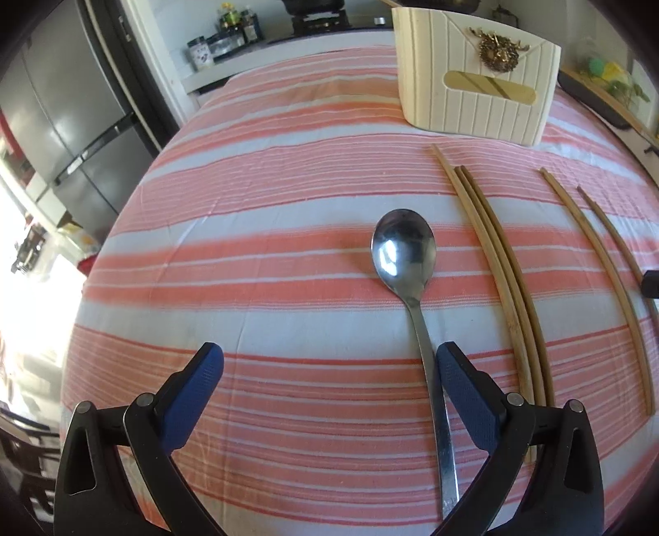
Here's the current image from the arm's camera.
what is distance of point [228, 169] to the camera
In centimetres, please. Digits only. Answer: 21.5
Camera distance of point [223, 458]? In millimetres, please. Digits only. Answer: 93
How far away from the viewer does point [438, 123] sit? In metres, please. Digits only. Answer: 0.192
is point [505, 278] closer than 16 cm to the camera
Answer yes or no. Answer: yes
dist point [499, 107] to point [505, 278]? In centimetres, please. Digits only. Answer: 16.8
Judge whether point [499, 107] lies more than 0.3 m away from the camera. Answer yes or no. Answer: no
